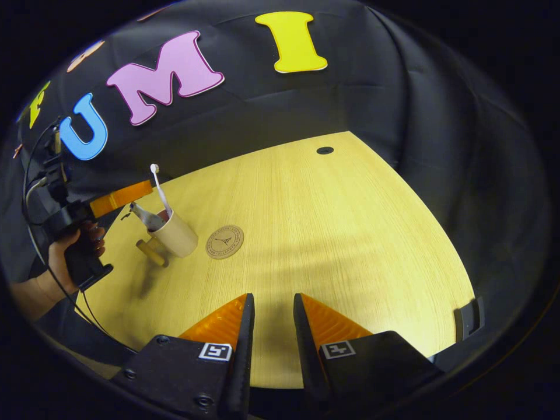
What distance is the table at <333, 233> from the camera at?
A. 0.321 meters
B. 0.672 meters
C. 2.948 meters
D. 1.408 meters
A. 0.321 meters
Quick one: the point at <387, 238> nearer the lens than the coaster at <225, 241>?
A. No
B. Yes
B. Yes
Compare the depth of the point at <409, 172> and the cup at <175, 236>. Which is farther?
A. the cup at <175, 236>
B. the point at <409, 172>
B. the point at <409, 172>
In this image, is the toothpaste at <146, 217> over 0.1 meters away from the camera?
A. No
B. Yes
B. Yes
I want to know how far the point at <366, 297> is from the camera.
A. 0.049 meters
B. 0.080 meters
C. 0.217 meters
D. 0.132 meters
C. 0.217 meters
